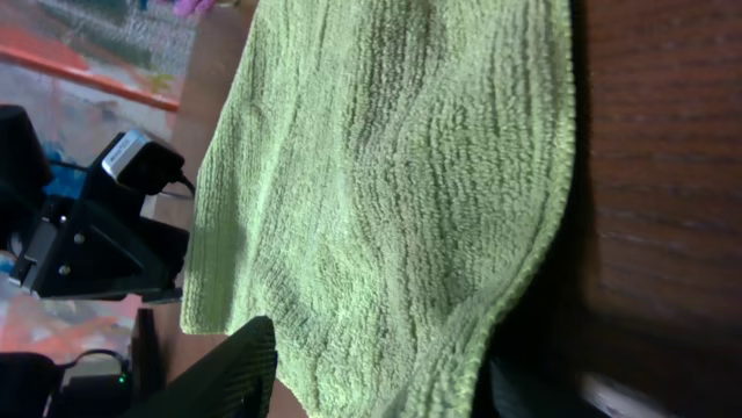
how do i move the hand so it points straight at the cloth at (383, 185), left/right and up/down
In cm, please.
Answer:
right by 0.5 cm; up by 3.1 cm
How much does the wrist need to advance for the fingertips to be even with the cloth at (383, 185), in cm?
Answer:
3.2 cm
